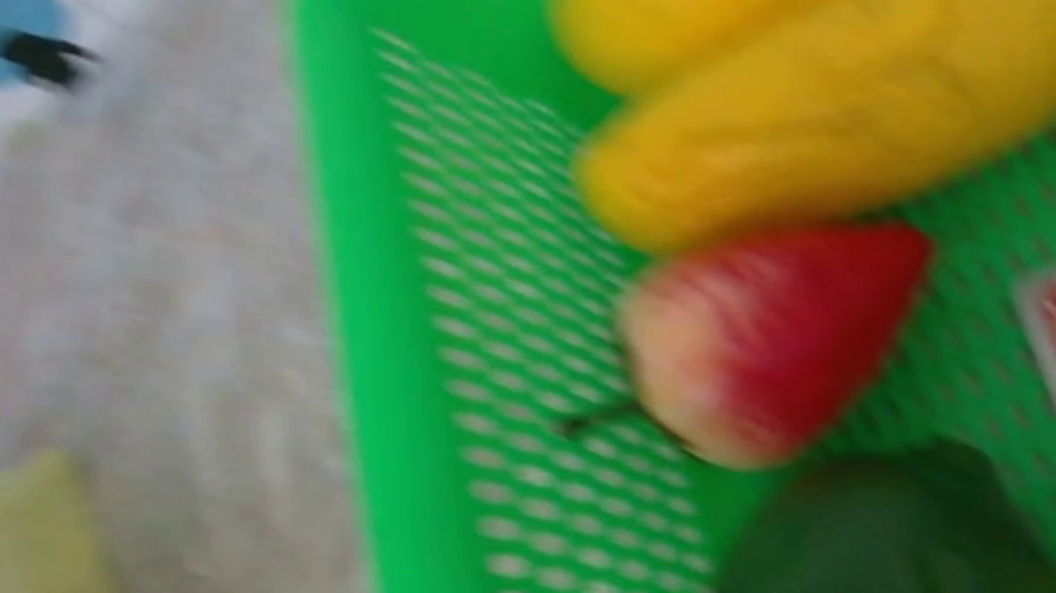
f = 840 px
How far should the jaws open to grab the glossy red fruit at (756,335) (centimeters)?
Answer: 5.9 centimeters.
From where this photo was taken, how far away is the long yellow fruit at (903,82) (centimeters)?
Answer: 17.3 centimeters.
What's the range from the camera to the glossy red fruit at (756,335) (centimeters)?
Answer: 16.5 centimeters.
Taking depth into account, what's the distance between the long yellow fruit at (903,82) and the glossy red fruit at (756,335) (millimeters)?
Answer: 63 millimeters.
